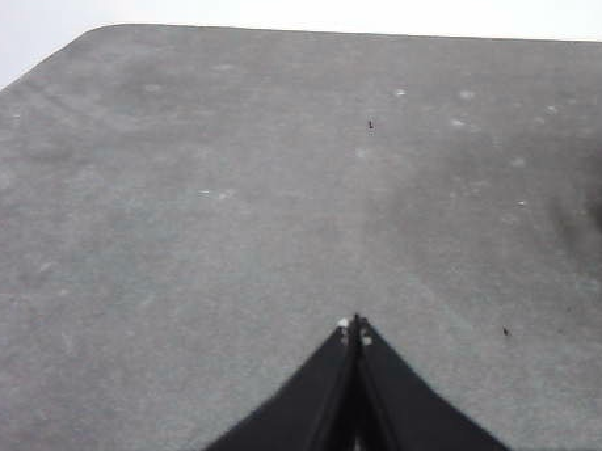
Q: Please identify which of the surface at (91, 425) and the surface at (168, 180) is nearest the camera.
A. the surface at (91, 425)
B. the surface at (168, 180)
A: A
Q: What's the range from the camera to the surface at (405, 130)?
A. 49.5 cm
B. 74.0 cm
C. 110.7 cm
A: A
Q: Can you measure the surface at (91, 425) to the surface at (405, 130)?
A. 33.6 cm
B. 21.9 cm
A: A
